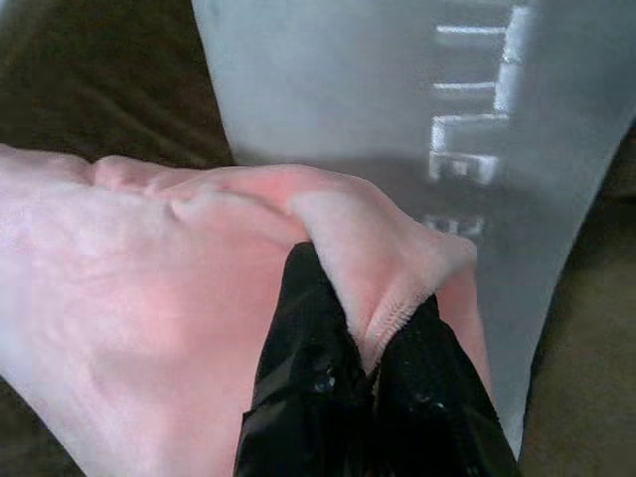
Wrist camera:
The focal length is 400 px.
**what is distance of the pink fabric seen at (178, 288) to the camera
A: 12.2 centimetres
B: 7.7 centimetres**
A

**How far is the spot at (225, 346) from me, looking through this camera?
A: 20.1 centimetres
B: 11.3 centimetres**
B

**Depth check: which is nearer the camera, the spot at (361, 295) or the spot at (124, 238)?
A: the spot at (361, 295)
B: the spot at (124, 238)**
A

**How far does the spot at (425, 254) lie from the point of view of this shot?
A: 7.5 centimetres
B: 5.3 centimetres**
A

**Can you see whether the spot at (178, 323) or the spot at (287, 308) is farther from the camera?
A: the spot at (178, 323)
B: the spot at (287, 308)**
A

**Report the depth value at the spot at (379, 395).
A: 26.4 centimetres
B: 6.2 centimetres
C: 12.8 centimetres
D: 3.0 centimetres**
B

